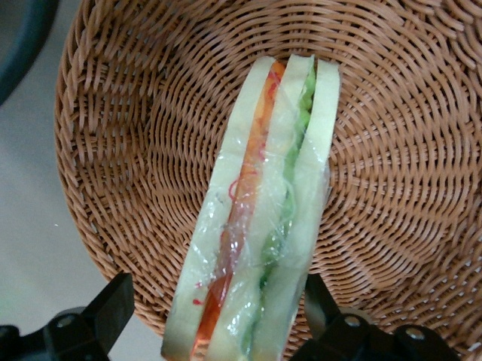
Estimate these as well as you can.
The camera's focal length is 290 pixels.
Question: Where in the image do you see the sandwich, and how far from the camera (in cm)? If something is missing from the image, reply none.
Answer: (260, 226), 12.9 centimetres

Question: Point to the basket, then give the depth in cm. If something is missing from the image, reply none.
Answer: (392, 150), 17.3 centimetres

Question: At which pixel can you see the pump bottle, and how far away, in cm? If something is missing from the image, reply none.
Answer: none

